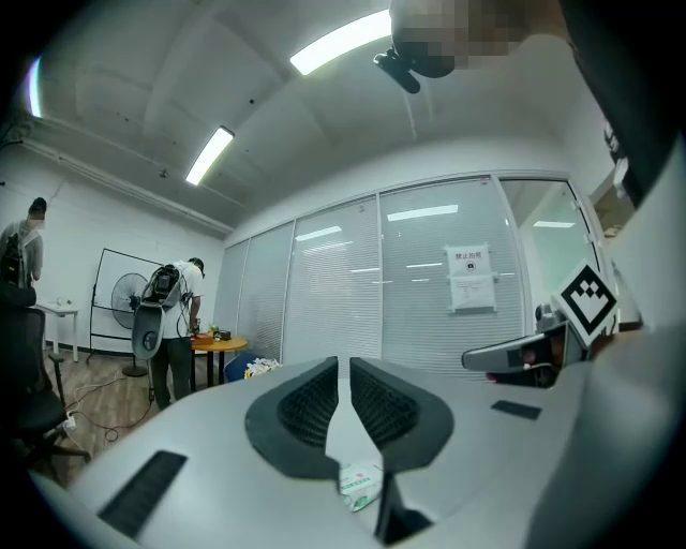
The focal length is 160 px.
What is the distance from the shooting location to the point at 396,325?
1.207 m

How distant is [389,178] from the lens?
1.531 metres

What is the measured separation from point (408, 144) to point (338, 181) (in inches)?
38.30

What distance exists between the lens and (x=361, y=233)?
1.532 m

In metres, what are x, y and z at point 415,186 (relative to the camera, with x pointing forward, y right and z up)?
(1.352, 0.691, 0.844)

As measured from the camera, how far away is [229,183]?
110.48 inches

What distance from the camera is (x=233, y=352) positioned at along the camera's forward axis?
2307 millimetres

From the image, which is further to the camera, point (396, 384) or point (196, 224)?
point (196, 224)

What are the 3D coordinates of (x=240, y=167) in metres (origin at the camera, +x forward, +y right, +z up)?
(2.474, -1.952, 2.055)

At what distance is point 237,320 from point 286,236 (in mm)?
1596

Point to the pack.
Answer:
(362, 483)

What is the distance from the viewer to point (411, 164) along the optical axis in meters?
1.448

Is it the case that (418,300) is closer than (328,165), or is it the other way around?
(418,300)

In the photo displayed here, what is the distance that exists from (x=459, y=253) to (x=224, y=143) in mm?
2579

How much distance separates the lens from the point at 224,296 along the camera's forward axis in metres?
2.729

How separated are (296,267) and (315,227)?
52.1 centimetres

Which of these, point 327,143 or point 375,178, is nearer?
point 375,178

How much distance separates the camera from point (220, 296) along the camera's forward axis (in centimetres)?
285.1
